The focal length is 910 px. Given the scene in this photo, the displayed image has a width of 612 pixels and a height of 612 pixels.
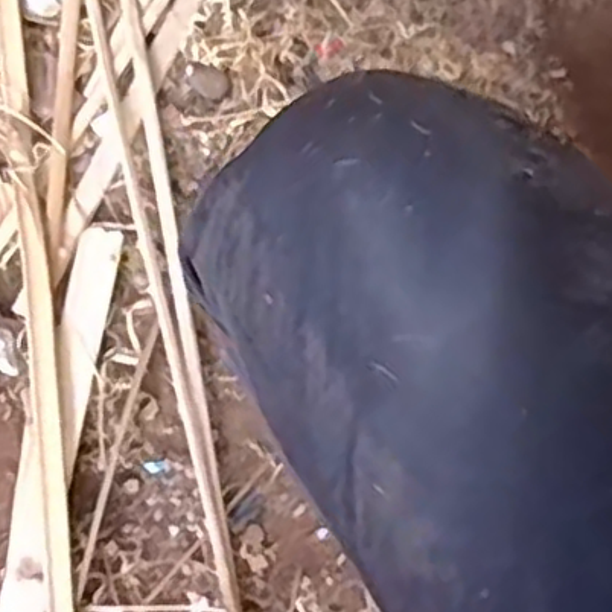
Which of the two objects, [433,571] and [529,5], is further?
[529,5]

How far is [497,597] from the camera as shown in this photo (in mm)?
393

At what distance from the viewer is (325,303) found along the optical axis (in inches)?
16.19

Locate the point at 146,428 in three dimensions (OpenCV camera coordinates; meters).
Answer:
(-0.133, 0.100, 0.756)

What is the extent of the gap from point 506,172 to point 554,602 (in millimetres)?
176

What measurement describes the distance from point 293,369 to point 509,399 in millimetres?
95

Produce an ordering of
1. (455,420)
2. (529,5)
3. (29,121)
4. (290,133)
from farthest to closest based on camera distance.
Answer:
1. (529,5)
2. (29,121)
3. (290,133)
4. (455,420)

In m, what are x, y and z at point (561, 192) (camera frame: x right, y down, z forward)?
(0.113, -0.052, 0.424)

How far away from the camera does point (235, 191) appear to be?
1.459 feet

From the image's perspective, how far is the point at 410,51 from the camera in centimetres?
83.5

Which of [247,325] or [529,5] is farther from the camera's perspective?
[529,5]

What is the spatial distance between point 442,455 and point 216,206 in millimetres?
160

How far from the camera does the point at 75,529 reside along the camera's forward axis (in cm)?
72.8

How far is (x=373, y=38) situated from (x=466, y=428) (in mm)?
532

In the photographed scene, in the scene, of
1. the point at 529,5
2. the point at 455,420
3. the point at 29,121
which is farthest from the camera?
the point at 529,5

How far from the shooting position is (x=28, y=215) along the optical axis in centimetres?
74.6

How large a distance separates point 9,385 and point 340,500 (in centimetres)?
42.3

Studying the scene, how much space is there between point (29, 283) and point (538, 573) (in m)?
0.494

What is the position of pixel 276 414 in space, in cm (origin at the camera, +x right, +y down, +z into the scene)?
(-1.5, 5.1, 44.8)

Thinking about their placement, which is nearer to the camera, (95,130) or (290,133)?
(290,133)

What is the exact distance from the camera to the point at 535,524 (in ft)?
1.273

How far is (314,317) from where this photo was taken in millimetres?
415

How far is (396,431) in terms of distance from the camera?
401 millimetres
